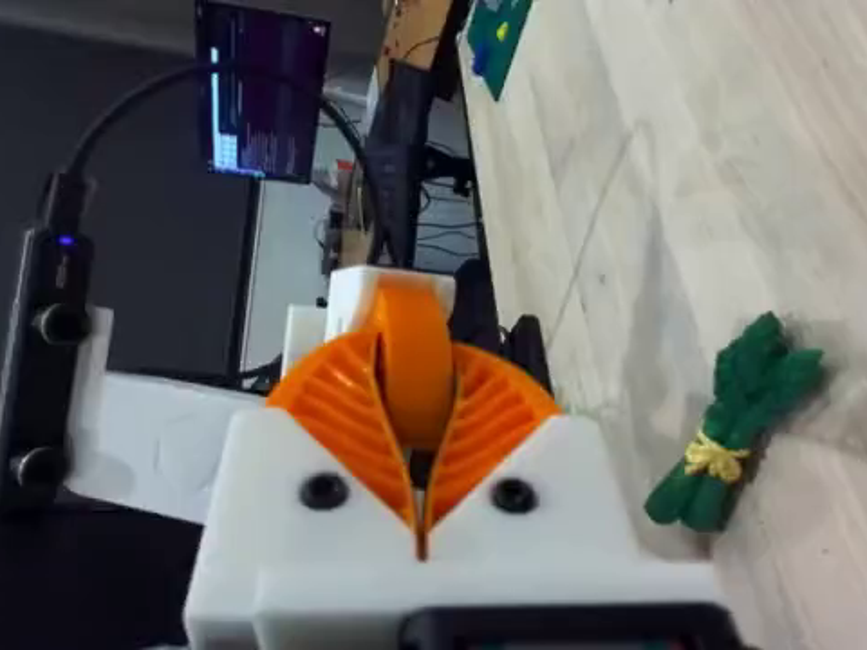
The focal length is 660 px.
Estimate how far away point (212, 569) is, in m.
0.119
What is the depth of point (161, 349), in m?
2.098
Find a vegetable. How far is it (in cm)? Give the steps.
Location: (730, 425)
Opposite edges: (664, 524), (790, 341)
Apparent span = sqrt((790 - 664)^2 + (524 - 341)^2) = 222 px
Actual span: about 9.4 cm
Depth = focal length * actual span / apparent span = 660 * 9.4 / 222 = 27.9 cm
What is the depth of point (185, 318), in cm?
215.6
